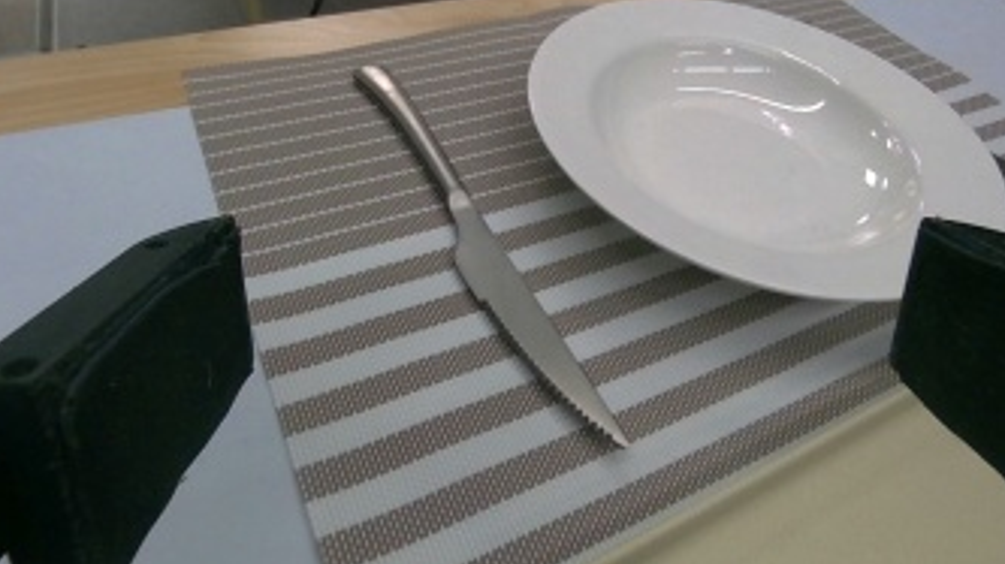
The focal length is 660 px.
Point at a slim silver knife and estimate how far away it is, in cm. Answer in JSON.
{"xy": [487, 263], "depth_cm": 26.1}
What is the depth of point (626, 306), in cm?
25.6
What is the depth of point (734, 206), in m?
0.302
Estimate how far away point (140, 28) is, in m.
1.579
